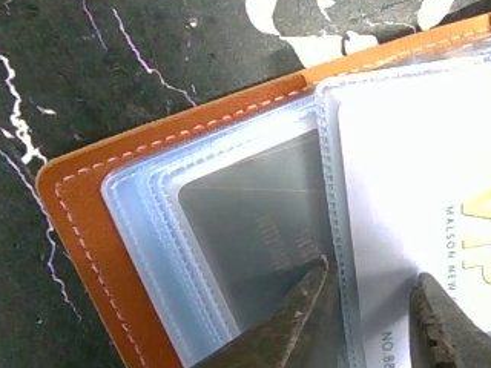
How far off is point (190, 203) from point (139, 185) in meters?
0.011

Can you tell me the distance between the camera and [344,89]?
13.3 cm

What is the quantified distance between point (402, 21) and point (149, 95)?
2.22 inches

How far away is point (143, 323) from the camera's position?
0.152 metres

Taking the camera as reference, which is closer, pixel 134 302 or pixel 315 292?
pixel 315 292

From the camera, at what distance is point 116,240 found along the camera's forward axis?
0.478ft

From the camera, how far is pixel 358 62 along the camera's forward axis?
14.2 centimetres

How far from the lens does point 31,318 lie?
15.2 cm

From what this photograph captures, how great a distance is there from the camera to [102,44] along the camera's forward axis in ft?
0.450

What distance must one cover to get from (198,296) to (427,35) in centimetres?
7.6

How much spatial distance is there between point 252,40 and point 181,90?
1.8 centimetres

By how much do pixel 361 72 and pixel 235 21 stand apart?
0.091 feet

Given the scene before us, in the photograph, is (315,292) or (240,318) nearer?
(315,292)

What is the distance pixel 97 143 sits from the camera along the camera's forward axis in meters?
0.141

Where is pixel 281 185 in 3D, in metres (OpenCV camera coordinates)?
(0.008, 0.000, 0.144)

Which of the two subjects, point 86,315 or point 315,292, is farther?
point 86,315

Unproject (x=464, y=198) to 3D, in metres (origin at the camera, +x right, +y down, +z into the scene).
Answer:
(0.048, 0.003, 0.139)

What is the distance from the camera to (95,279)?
14.8cm

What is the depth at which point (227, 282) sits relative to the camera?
15.0 centimetres

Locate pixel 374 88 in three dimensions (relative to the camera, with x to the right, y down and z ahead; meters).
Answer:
(0.026, -0.019, 0.132)
